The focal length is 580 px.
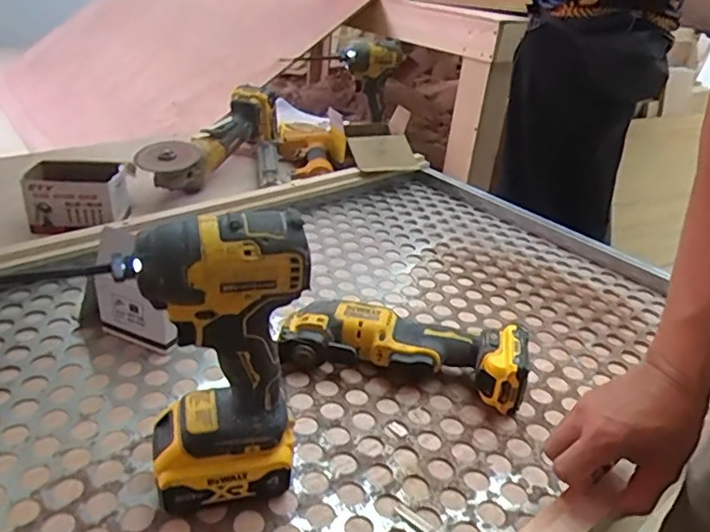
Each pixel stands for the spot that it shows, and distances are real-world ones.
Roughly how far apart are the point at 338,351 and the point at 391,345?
5.8cm

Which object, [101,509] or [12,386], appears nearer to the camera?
[101,509]

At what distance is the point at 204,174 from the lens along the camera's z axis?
1060mm

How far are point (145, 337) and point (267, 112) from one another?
2.284ft

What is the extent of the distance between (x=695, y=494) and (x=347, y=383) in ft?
1.101

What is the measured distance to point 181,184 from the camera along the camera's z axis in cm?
101.9

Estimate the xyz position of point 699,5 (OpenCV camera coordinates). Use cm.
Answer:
(76.9, -58.2, 129.0)

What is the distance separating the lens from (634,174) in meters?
2.056

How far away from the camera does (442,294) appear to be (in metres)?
0.810

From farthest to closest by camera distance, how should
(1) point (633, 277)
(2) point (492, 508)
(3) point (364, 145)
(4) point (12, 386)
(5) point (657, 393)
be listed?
(3) point (364, 145), (1) point (633, 277), (4) point (12, 386), (2) point (492, 508), (5) point (657, 393)

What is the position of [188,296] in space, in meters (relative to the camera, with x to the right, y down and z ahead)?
(-0.114, 0.021, 0.395)

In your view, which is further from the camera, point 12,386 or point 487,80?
point 487,80

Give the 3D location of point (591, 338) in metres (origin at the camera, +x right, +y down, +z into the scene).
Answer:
(0.306, 0.094, 0.746)

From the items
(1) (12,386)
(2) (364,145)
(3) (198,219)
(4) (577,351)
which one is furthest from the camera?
(2) (364,145)

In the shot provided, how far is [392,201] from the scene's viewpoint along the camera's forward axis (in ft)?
3.516

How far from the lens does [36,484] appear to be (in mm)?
492

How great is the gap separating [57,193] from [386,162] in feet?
1.887

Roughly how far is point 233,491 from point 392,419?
18.0 cm

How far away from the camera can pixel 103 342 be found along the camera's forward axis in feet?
2.162

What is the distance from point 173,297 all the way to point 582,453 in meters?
0.332

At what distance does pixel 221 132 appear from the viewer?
1123 mm

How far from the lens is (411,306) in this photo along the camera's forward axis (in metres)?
0.776

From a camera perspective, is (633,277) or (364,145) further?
(364,145)
